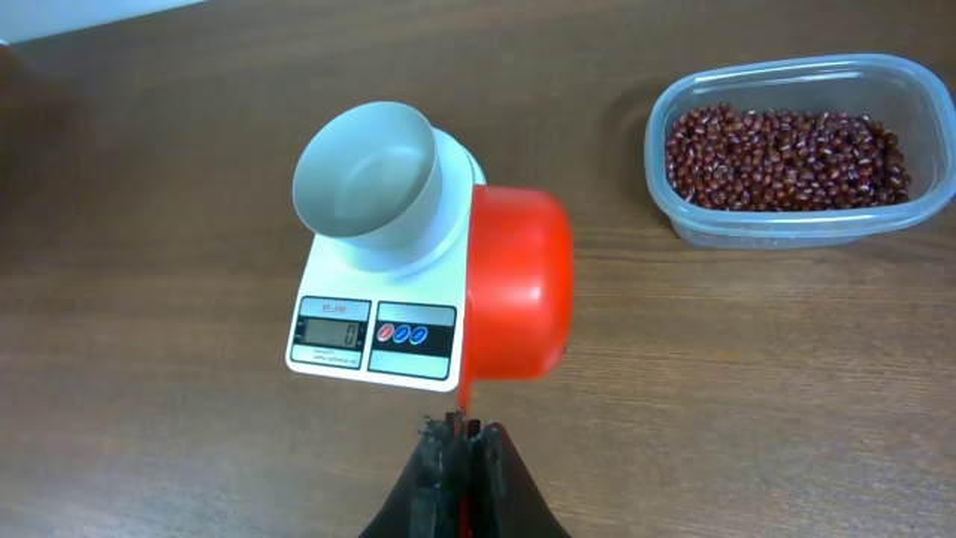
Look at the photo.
What's the fingertip-to-target distance if the target is the display? Measure in metres. Format: JSON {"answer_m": 0.326}
